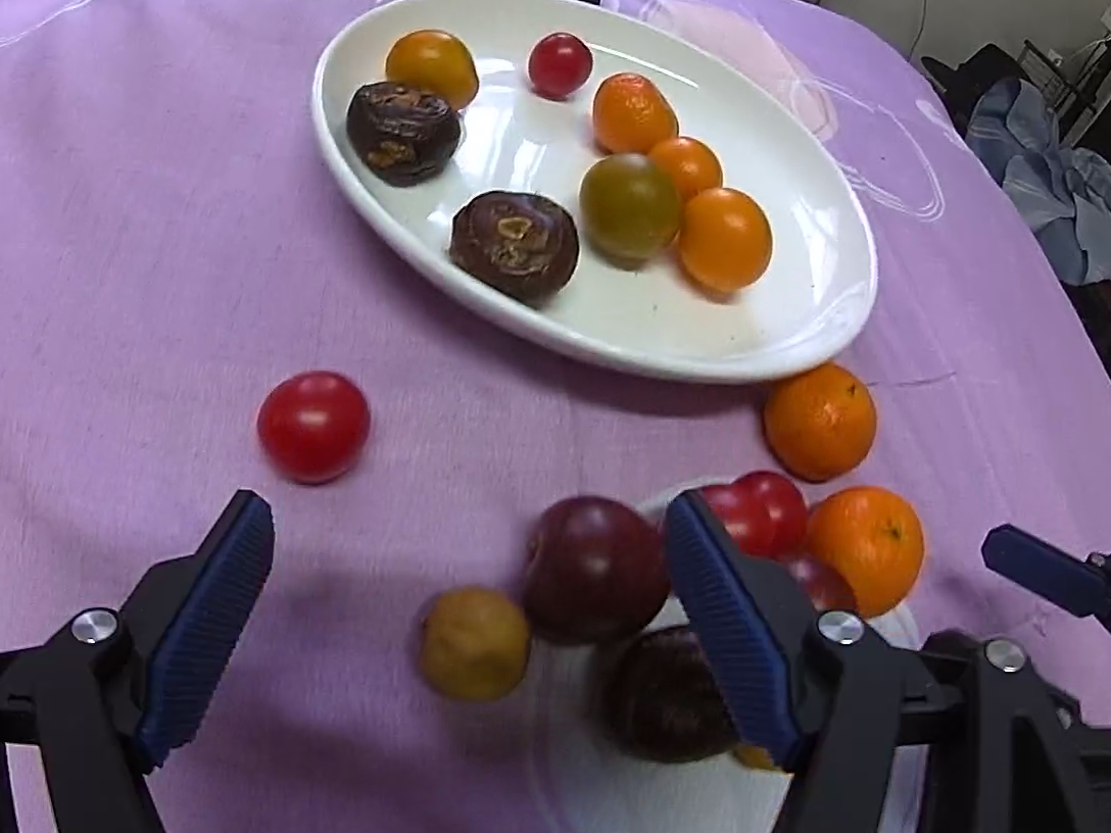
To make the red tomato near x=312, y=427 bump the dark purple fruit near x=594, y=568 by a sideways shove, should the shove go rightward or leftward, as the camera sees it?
rightward
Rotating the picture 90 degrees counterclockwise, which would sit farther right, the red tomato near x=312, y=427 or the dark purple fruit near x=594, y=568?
the dark purple fruit
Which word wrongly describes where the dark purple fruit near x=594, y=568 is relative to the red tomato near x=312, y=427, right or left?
left
